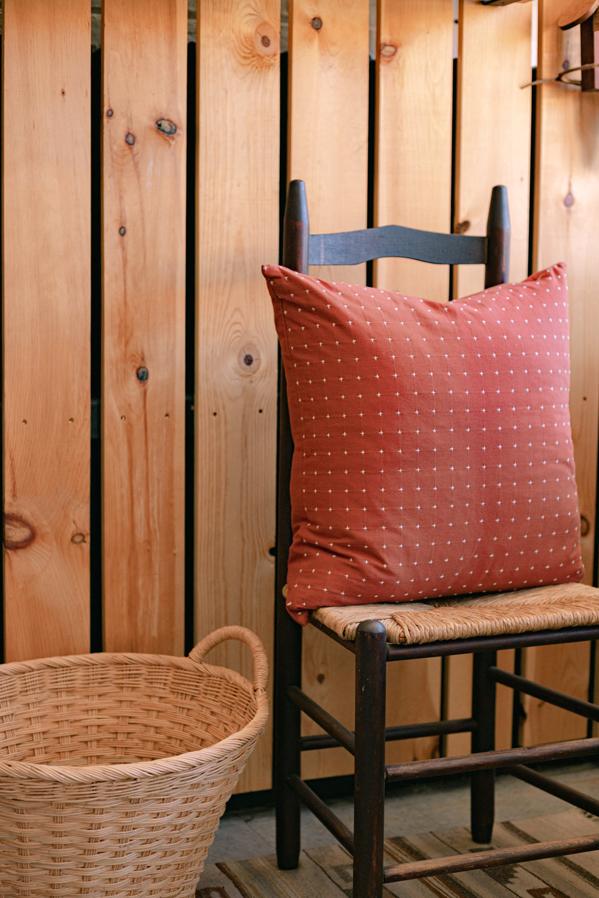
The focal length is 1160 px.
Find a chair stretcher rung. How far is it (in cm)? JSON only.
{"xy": [397, 734], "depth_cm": 191.0}
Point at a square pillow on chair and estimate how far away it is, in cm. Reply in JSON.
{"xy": [426, 439], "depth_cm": 171.3}
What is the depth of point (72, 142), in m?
1.94
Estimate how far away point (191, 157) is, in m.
2.04
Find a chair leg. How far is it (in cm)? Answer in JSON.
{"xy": [287, 738], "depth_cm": 192.3}
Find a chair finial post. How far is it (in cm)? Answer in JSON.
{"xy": [498, 238], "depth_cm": 201.3}
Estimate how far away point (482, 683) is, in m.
2.04
